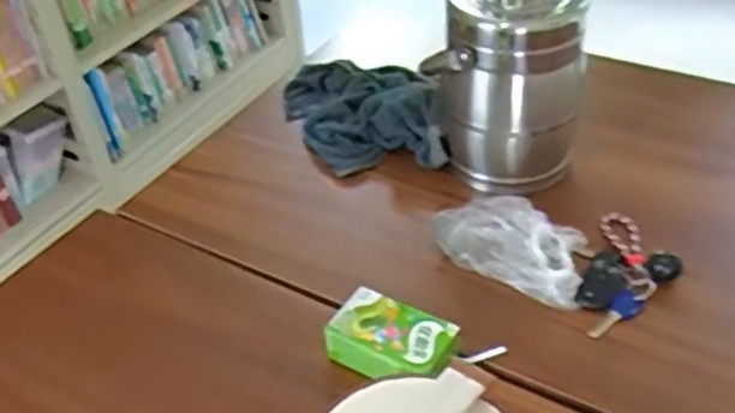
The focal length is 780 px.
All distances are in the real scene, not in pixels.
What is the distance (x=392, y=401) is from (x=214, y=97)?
1981 millimetres

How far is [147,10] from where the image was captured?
81.06 inches

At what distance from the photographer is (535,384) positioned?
2.208 feet

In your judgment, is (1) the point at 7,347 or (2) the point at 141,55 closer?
(1) the point at 7,347

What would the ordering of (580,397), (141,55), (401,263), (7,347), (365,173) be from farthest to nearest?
(141,55)
(365,173)
(401,263)
(7,347)
(580,397)

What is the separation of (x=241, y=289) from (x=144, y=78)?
4.704 ft

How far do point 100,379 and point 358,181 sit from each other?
0.37 metres

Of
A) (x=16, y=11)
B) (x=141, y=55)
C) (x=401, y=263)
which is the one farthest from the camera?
(x=141, y=55)

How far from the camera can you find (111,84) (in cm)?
201.1

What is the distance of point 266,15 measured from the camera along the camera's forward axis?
2478 millimetres

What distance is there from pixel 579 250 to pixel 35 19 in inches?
56.43

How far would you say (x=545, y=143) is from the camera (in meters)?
0.85

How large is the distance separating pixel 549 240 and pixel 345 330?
0.23 metres

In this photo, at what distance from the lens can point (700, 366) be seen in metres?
0.71

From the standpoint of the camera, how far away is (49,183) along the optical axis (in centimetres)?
199.0

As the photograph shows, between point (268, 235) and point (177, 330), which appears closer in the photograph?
point (177, 330)

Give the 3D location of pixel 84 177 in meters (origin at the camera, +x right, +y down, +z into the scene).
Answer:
(-0.736, -0.077, 2.019)

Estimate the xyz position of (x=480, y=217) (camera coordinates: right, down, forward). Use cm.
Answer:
(11.8, 1.2, 80.9)

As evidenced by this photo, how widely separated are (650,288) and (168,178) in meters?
0.57

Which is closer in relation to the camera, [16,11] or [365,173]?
[365,173]

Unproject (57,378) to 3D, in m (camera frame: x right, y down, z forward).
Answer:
(-0.298, 0.165, 0.744)

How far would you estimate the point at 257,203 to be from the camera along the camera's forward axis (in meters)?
0.94

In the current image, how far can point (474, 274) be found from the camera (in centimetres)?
78.9
